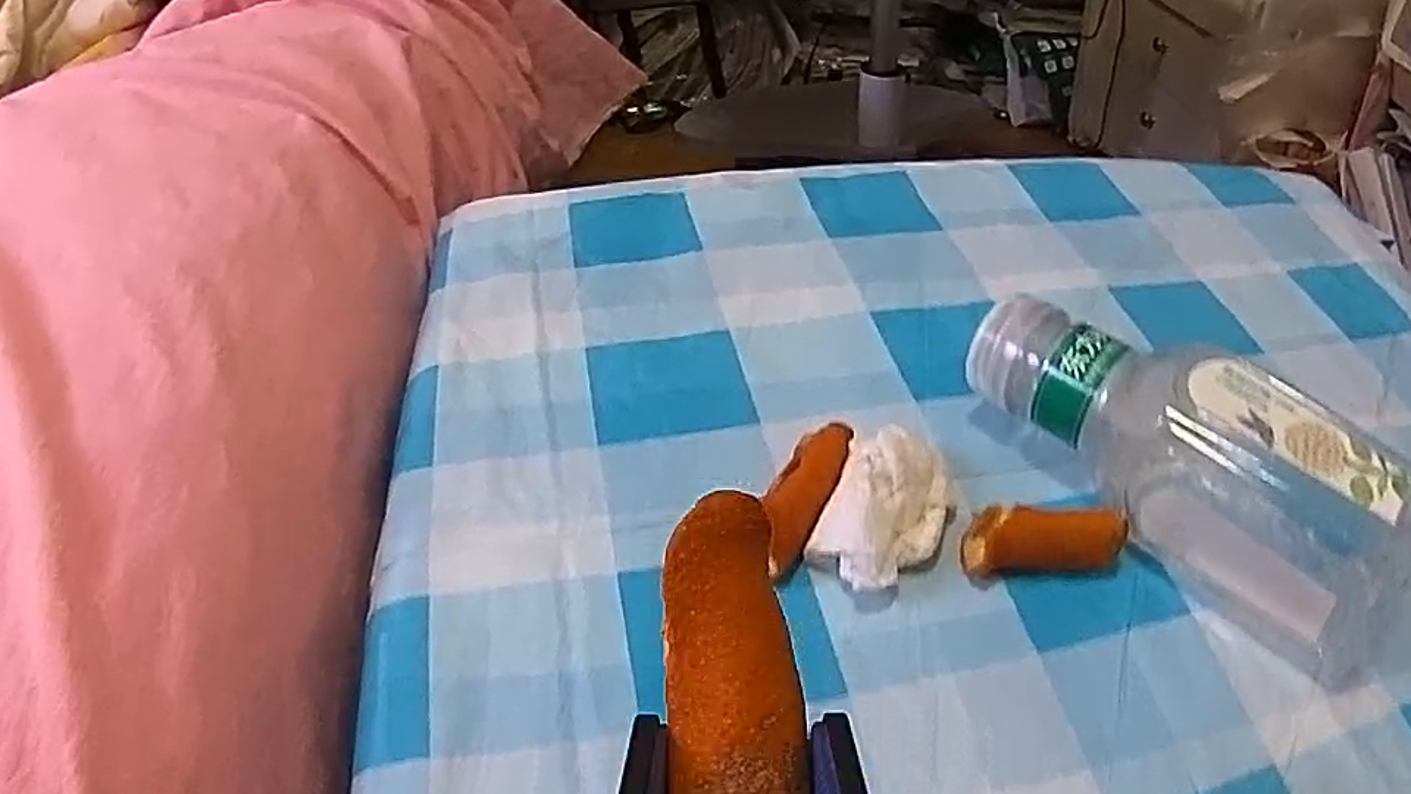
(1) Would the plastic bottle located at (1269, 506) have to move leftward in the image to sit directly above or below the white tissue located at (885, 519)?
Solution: Yes
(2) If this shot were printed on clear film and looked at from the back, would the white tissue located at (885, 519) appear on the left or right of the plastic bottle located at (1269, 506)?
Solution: Right
